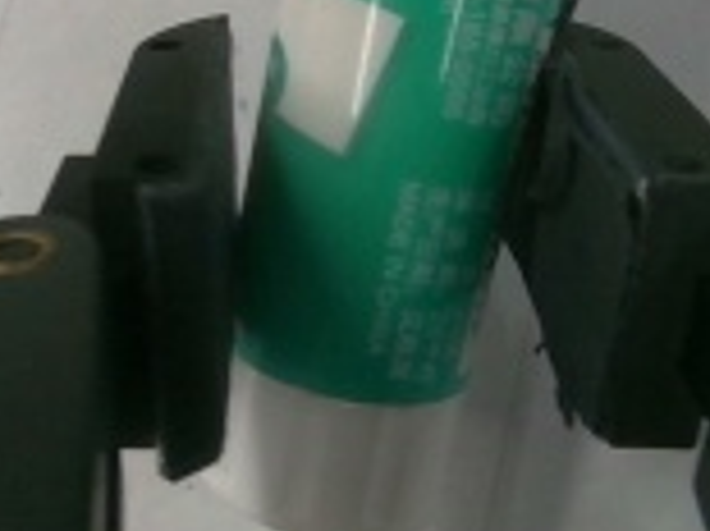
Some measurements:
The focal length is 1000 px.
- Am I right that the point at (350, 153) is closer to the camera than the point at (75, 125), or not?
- Yes
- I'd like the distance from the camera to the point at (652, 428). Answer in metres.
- 0.077 m
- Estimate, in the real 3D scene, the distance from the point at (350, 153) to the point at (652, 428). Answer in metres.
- 0.031 m
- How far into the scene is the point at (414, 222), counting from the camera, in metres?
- 0.080 m
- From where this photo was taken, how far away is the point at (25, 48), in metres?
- 0.154 m
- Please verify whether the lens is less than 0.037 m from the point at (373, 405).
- No
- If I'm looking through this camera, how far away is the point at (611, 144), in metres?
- 0.073 m
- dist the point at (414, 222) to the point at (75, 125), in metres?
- 0.085 m
